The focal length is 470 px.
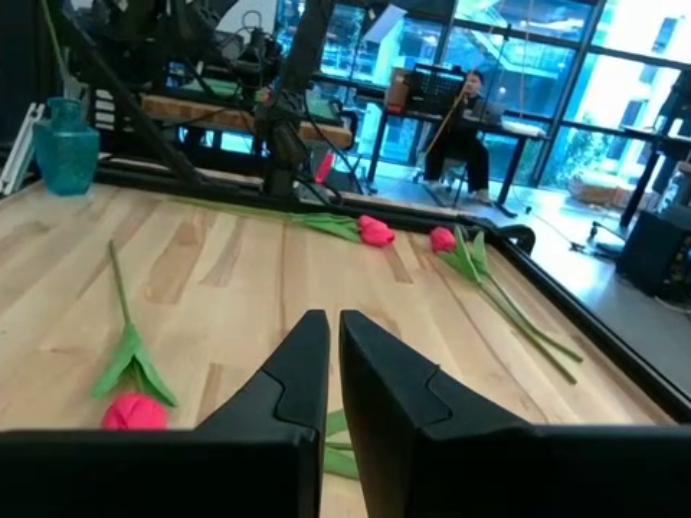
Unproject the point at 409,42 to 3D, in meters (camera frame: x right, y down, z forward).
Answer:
(0.491, -1.697, 3.729)

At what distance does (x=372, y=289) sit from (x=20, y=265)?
1.215 ft

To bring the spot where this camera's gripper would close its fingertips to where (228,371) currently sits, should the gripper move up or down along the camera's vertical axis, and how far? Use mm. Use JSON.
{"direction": "down", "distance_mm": 70}

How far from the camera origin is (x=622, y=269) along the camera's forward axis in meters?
3.331

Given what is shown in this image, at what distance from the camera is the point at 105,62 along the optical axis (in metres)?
0.616

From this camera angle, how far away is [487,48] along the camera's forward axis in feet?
12.383

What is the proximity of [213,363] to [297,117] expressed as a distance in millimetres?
451

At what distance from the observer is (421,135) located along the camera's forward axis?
376.8 centimetres

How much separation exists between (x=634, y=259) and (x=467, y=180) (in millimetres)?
1244

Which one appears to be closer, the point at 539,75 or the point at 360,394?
the point at 360,394

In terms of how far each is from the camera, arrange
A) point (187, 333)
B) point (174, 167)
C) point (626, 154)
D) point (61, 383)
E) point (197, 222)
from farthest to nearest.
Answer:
point (626, 154)
point (174, 167)
point (197, 222)
point (187, 333)
point (61, 383)

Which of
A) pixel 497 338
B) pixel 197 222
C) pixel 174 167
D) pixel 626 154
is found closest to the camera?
pixel 497 338

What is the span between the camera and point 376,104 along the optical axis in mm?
3626

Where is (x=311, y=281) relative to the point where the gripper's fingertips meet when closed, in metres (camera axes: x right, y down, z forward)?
(-0.039, 0.007, 0.425)

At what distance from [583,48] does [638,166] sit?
41.21 inches

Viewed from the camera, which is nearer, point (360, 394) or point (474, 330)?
point (360, 394)

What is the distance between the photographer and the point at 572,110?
399.0 cm

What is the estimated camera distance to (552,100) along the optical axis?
12.950ft

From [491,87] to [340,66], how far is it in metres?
1.232

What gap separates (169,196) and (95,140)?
0.452 ft

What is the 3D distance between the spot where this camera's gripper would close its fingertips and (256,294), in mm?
381

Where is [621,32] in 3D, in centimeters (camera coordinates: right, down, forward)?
(211.2, -174.8, 382.0)

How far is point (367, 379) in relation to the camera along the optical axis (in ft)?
0.266

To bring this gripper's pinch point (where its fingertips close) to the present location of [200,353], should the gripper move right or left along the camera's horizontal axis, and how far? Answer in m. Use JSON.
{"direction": "left", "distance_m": 0.117}

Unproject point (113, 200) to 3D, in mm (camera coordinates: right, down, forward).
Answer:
(-337, -84, 647)

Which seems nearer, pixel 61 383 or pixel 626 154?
pixel 61 383

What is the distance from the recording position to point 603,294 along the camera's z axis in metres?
3.039
